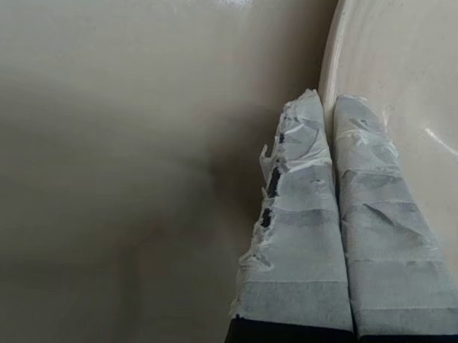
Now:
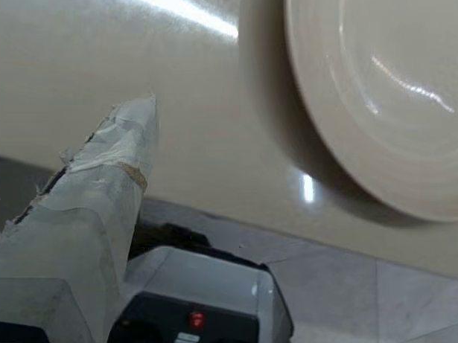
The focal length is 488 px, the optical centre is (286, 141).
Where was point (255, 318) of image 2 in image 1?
hidden
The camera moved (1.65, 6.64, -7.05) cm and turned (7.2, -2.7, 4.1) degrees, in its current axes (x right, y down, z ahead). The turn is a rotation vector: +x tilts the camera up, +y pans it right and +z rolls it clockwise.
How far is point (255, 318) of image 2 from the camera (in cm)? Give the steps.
In image 1: hidden, so can't triangulate
Depth by eye ≈ 96.1 cm
